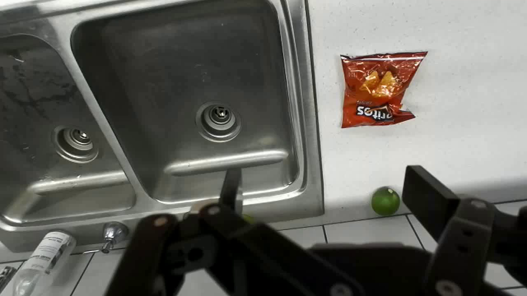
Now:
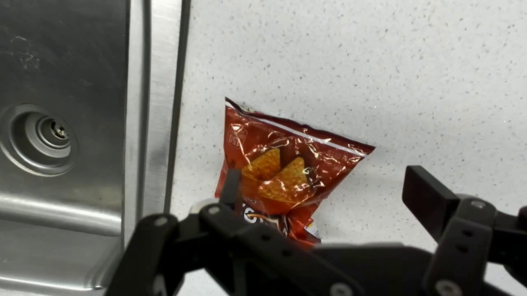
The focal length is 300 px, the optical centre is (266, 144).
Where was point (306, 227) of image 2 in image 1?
[400, 108]
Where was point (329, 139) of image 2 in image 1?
[401, 56]
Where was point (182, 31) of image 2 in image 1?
[308, 30]
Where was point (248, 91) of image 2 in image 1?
[348, 47]
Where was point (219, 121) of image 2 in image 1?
[335, 69]
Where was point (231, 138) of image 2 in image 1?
[349, 74]
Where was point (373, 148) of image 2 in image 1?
[426, 52]
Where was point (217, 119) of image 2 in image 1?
[334, 68]
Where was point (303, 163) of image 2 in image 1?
[391, 73]
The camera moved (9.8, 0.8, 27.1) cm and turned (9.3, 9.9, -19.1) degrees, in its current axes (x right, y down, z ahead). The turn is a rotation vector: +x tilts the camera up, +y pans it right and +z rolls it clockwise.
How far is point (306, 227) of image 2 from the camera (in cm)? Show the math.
Same point in image 1: (400, 108)
Lens distortion: small
With the camera's turn undone = (400, 108) rotated by (-9.3, -9.9, 19.1) degrees = (339, 192)
Shift in y = 192 - 227 = -35 px
Pixels from centre = 192 - 144 = 48 px
Depth = (focal length * move down - pixels from centre * move ahead) / shift = (300 * 0.8 - 48 * 27.1) / (-35) = (240 - 1300.8) / (-35) = -1060.8 / (-35) = 30.3 cm
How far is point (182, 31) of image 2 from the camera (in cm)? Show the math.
Same point in image 1: (308, 30)
Lens distortion: small
With the camera's turn undone = (308, 30) rotated by (-9.3, -9.9, 19.1) degrees = (281, 94)
Shift in x = 281 - 182 = 99 px
Pixels from centre = 281 - 266 = 15 px
Depth = (focal length * move right - pixels from centre * move ahead) / shift = (300 * 9.8 - 15 * 27.1) / 99 = (2940 - 406.5) / 99 = 2533.5 / 99 = 25.6 cm
